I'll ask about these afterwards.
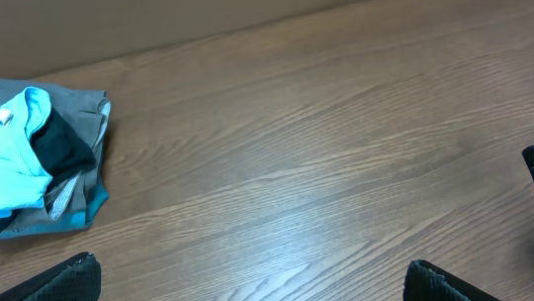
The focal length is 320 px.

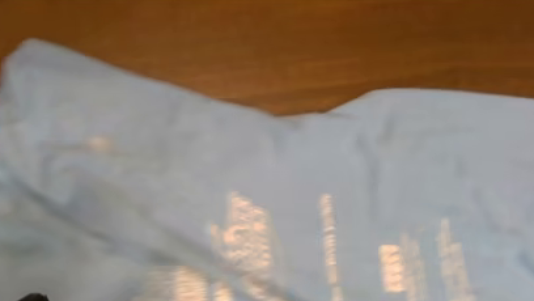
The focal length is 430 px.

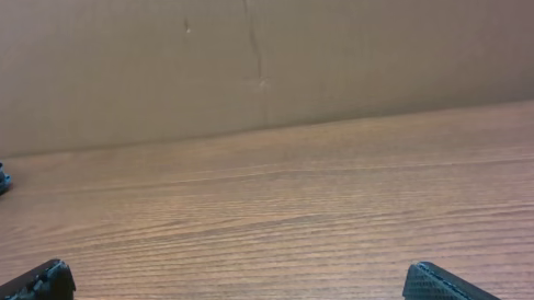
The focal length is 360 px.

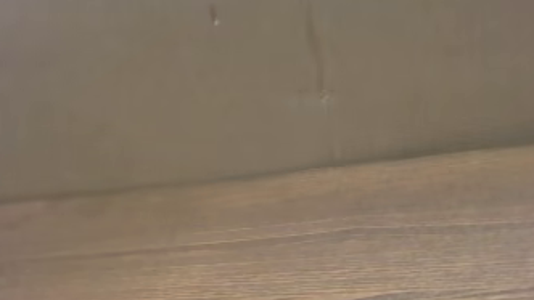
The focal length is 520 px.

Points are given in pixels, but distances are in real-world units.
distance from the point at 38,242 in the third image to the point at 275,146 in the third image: 367 mm
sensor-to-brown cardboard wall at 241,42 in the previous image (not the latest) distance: 565 mm
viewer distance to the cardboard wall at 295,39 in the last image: 579 mm
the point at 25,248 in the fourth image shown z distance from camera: 627 mm
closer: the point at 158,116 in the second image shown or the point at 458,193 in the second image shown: the point at 158,116 in the second image shown
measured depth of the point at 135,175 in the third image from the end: 337 mm
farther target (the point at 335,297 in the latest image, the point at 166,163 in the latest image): the point at 166,163 in the latest image
